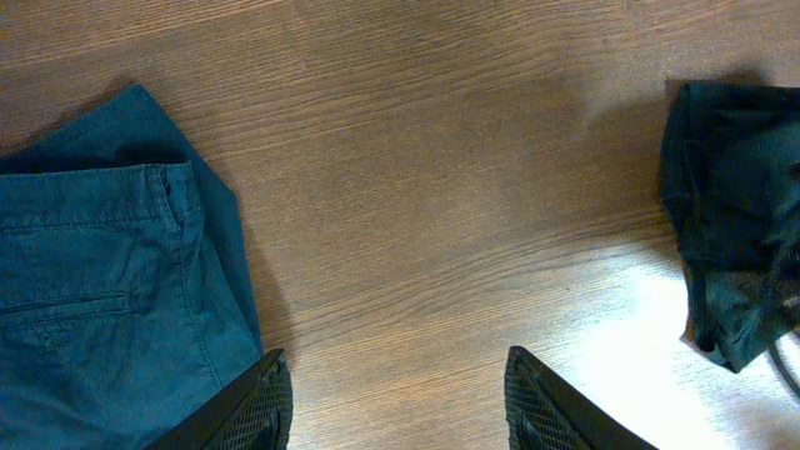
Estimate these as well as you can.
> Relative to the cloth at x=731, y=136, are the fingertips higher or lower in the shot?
The fingertips are lower in the shot.
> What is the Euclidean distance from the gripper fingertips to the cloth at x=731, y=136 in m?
The cloth at x=731, y=136 sits 0.357 meters from the gripper's fingertips.
